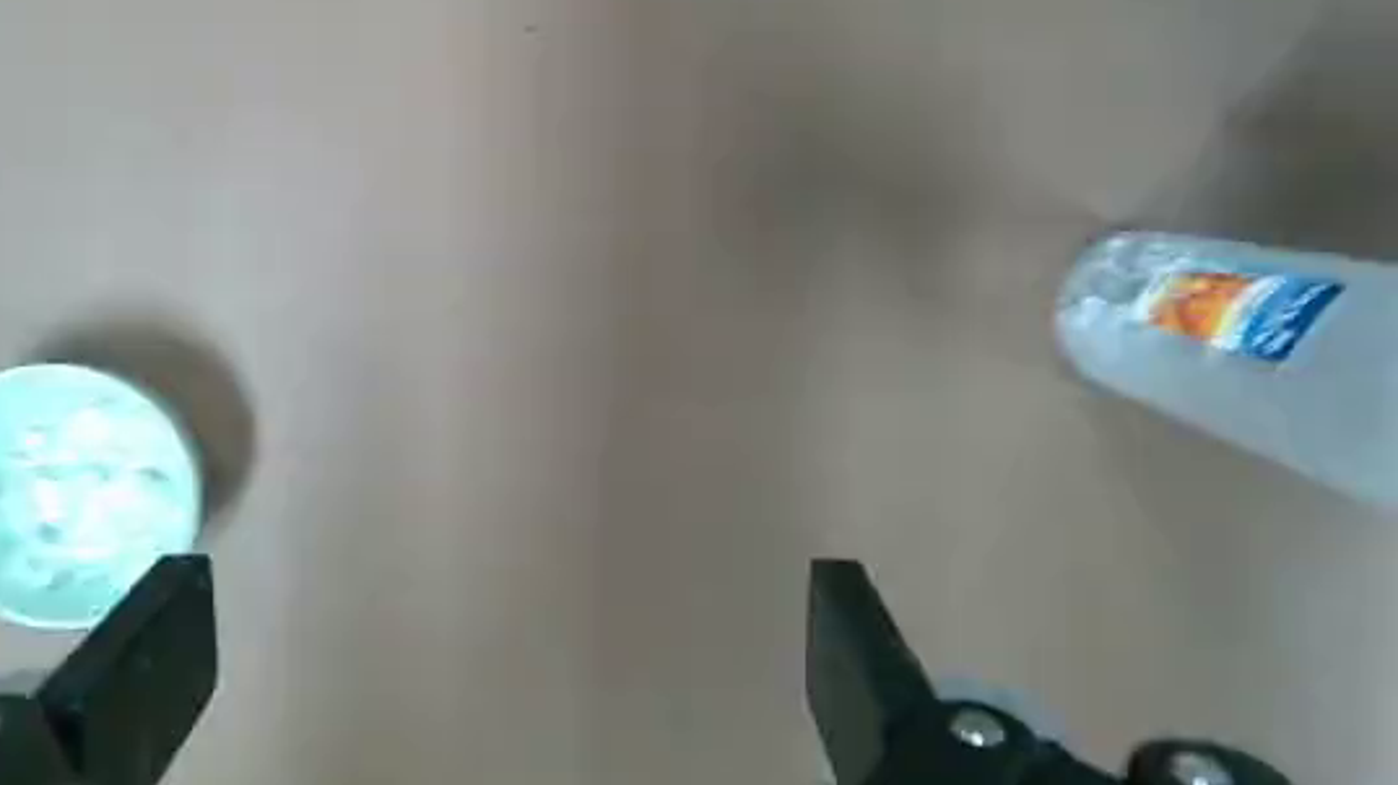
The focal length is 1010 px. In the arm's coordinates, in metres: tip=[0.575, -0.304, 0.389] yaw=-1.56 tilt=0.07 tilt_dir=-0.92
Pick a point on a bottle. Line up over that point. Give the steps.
Bottle: pixel (1261, 347)
Going straight down, the gripper lands at: (527, 278)
Offset right in the picture ≈ 0.293 m
Offset up in the picture ≈ -0.010 m
Picture right, in the arm's axes = (cos(yaw), sin(yaw)) = (cos(-1.56), sin(-1.56)) = (0.011, -1.000)
Picture up, in the arm's axes = (-sin(yaw), cos(yaw)) = (1.000, 0.011)
Move = offset right × picture right + offset up × picture up = 0.293 × (0.011, -1.000) + (-0.010) × (1.000, 0.011) = (-0.007, -0.293) m
New position = tip + move = (0.575, -0.304) + (-0.007, -0.293) = (0.568, -0.597) m
Length of the move = √((-0.007)² + (-0.293)²) = 0.293 m
Already lined up (within 0.02 m)? 0.293 ≥ 0.02, so no
